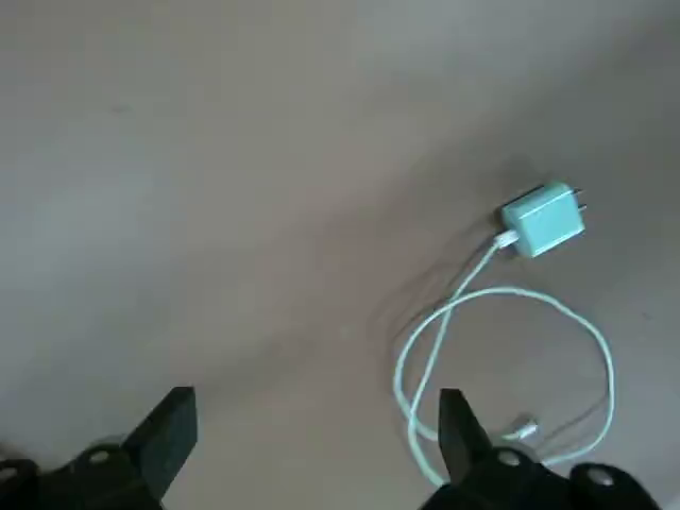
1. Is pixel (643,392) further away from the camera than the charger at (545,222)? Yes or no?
yes
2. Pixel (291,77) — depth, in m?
0.280
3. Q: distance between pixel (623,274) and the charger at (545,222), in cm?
11.0
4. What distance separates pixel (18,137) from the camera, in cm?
27.1
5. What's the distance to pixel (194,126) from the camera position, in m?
0.281
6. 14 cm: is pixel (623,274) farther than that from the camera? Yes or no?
yes
